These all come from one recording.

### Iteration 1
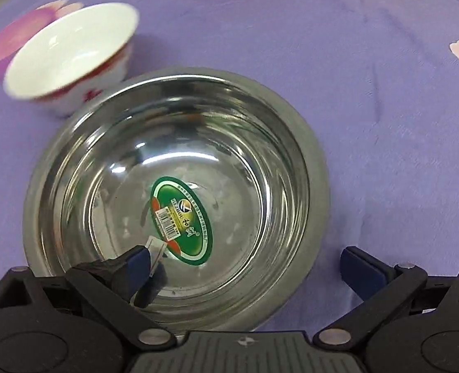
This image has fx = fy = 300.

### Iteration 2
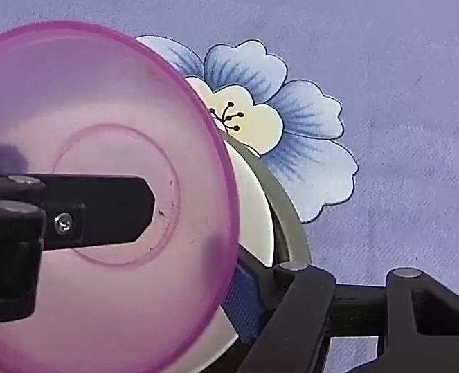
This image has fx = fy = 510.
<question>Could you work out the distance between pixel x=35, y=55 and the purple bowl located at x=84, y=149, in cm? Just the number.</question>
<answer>3.1</answer>
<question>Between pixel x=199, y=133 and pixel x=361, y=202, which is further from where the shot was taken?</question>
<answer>pixel x=361, y=202</answer>
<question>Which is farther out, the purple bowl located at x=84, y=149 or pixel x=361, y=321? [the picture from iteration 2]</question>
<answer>purple bowl located at x=84, y=149</answer>
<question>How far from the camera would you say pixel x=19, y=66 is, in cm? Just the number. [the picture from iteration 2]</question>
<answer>13.6</answer>
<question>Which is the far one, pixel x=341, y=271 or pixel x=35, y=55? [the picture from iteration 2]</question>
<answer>pixel x=341, y=271</answer>
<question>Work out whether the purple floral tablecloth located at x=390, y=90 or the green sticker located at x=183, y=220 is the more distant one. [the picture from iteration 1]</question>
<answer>purple floral tablecloth</answer>
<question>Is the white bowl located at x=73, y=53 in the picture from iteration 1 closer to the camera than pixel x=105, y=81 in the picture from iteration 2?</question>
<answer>No</answer>
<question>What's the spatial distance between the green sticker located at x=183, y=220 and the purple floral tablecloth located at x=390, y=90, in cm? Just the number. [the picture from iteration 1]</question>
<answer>18.3</answer>
